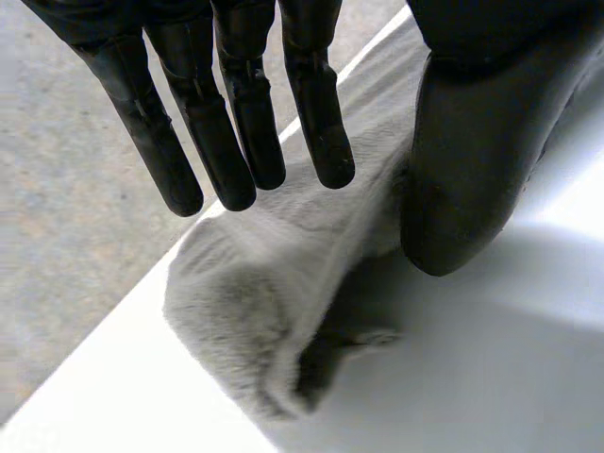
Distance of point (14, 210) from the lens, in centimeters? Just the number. 47.1
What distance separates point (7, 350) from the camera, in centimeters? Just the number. 47.3
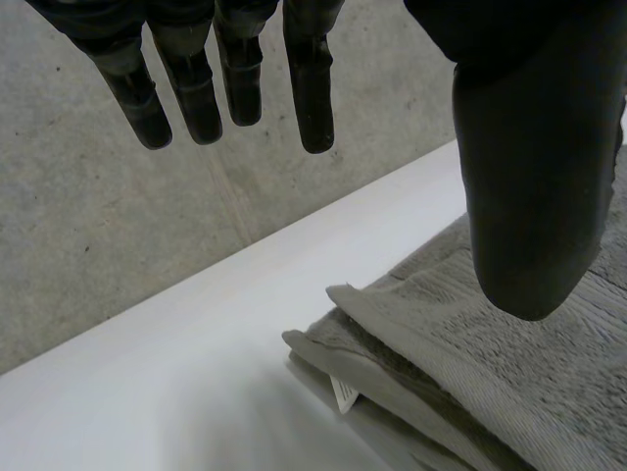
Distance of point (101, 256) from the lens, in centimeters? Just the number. 52.2
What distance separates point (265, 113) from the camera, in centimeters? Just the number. 61.9
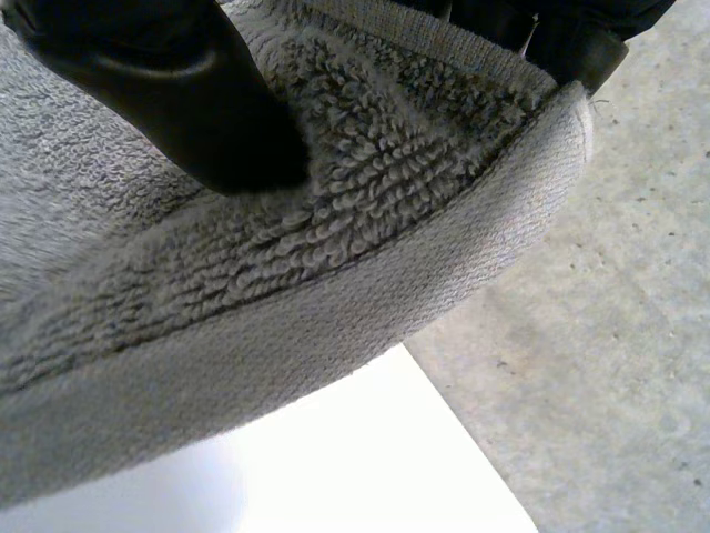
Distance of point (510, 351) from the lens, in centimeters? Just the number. 60.5
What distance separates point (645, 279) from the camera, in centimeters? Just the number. 51.9
